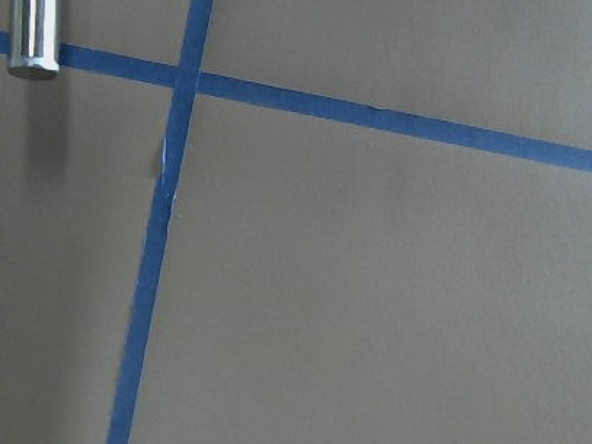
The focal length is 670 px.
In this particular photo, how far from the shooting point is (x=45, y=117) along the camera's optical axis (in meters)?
0.29

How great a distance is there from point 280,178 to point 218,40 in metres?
0.07

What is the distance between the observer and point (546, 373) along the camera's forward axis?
335 millimetres

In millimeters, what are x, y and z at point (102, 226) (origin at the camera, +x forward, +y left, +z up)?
(300, 88, -2)

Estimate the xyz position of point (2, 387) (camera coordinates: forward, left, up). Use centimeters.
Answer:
(29.6, 13.3, -7.5)

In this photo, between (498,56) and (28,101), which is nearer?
(28,101)

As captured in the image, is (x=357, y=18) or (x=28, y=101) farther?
(x=357, y=18)

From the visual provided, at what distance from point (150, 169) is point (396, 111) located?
0.385ft

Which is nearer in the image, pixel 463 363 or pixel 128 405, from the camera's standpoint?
pixel 128 405

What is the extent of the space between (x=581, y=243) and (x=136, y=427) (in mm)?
228

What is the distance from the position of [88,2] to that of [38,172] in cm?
8.0

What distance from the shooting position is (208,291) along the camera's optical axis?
309mm

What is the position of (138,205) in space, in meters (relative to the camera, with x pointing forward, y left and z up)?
(0.302, 0.072, 0.007)

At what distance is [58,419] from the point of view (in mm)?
300

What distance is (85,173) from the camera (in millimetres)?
298

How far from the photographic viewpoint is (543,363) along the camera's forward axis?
33.5 cm

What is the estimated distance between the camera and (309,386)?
0.32 meters

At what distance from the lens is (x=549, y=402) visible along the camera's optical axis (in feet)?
1.10

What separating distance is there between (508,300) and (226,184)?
14.6cm

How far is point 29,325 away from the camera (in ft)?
0.97

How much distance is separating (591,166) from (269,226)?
0.516 feet
